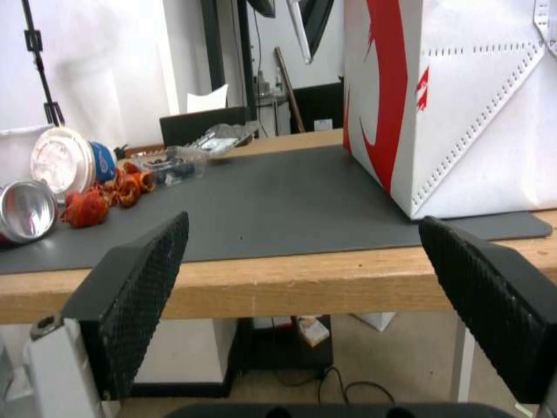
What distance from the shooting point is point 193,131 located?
2.441ft

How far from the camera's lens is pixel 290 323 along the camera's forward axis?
4.687ft

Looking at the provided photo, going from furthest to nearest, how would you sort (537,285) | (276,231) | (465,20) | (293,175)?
1. (293,175)
2. (276,231)
3. (465,20)
4. (537,285)

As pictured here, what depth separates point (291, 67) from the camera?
261.8 centimetres

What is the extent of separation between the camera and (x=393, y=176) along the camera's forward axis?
26.7cm

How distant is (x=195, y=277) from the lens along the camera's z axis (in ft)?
0.711

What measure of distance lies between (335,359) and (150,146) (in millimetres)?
982

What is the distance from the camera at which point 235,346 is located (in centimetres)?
134.4

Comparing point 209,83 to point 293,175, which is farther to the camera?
point 209,83

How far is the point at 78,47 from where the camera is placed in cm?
84.2

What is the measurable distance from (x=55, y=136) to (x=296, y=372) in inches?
42.56

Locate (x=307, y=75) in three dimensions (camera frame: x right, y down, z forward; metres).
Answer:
(0.256, -0.945, 2.630)

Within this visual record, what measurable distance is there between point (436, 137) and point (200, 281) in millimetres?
198

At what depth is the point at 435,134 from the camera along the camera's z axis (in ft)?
0.706

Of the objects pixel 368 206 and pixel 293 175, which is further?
pixel 293 175

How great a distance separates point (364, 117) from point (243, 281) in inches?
8.83

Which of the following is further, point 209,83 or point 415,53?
point 209,83

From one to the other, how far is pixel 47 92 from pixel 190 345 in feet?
2.759

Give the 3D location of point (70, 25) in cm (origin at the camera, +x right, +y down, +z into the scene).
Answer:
(-62.5, -41.3, 82.8)

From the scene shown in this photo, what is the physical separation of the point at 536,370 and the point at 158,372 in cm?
143.1

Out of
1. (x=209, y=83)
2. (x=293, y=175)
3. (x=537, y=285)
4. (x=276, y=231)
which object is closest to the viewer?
(x=537, y=285)

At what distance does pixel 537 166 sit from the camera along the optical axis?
8.50 inches

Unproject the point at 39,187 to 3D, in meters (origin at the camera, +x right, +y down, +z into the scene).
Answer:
(-0.285, -0.020, 0.330)
